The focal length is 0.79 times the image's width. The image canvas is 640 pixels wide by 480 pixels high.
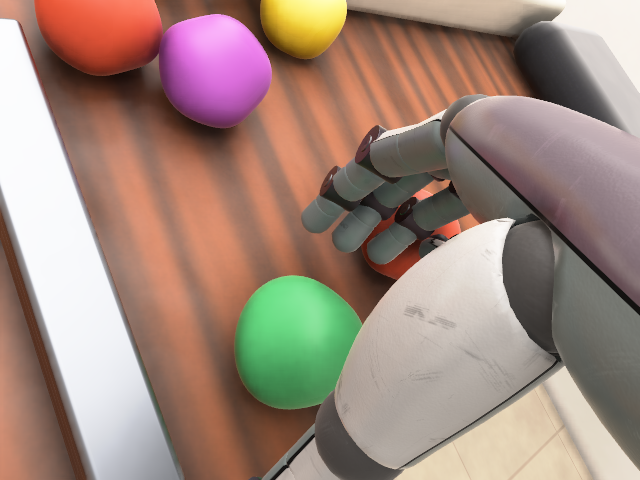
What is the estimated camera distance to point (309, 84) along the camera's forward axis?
30.4cm

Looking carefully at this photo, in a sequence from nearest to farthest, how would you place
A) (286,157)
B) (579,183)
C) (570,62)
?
(579,183), (286,157), (570,62)

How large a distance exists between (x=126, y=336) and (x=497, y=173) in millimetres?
125

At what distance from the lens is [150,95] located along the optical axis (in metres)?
0.235

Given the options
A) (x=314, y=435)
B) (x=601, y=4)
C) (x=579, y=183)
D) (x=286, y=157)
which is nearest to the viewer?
(x=579, y=183)

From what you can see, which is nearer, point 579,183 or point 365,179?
point 579,183

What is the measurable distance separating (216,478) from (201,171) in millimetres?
128

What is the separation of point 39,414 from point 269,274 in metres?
0.103

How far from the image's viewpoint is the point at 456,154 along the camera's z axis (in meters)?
0.111

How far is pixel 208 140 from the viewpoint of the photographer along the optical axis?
0.794 ft

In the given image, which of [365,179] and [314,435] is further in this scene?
[365,179]

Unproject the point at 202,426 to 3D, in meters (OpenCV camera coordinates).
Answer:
(-0.042, 0.067, 0.183)

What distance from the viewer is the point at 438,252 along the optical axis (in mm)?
91

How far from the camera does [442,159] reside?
138 mm

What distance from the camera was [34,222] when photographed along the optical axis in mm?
164

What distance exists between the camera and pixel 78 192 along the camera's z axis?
0.176m

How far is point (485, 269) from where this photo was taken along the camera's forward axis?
8.1 centimetres

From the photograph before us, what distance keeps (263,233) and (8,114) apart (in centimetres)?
10.9

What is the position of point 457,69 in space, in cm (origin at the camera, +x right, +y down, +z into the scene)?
(11.4, -14.1, 42.1)

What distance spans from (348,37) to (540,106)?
0.893 ft

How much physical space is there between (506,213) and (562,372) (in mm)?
1568

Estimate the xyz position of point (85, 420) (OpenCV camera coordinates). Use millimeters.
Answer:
(-68, 52, 147)

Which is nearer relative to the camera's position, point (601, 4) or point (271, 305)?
point (271, 305)
